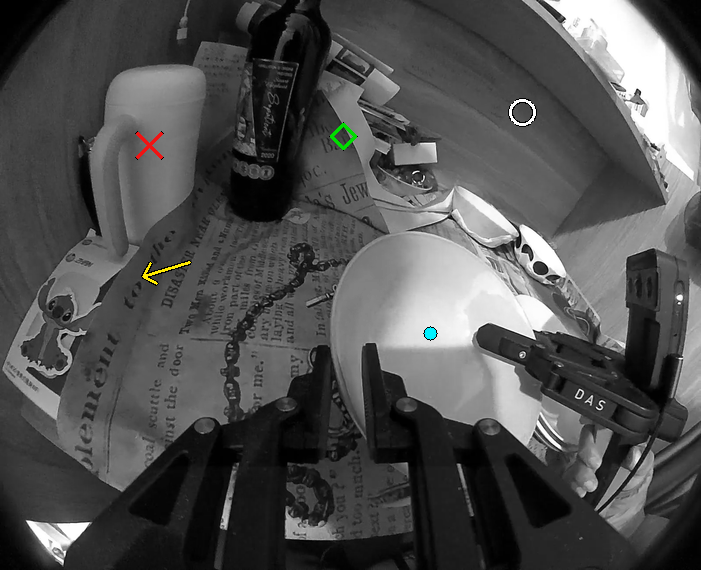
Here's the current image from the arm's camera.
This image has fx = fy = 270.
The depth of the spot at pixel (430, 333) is 7.5 inches.
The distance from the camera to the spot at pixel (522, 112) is 13.9 inches.
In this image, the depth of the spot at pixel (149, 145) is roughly 4.8 inches.
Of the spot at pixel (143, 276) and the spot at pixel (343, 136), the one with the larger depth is the spot at pixel (343, 136).
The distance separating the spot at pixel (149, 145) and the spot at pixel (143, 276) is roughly 3.6 inches.
